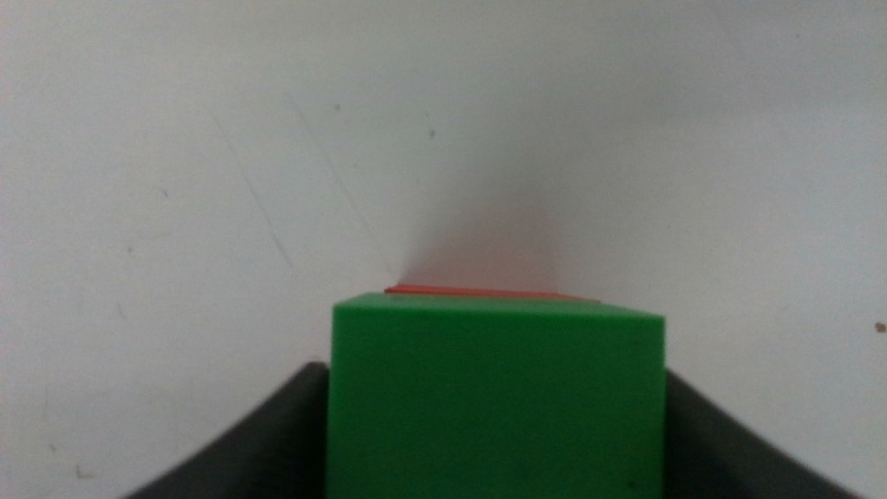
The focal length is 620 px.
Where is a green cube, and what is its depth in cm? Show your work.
Pixel: (496, 392)
Edges: (330, 396), (664, 396)
Size in the image = 664 - 330 = 334 px
Real size ≈ 4.8 cm
Depth = focal length × real size / size in the image = 620 × 4.8 / 334 = 8.9 cm
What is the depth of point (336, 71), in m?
0.194
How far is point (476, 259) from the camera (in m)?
0.190
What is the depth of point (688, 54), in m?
0.198
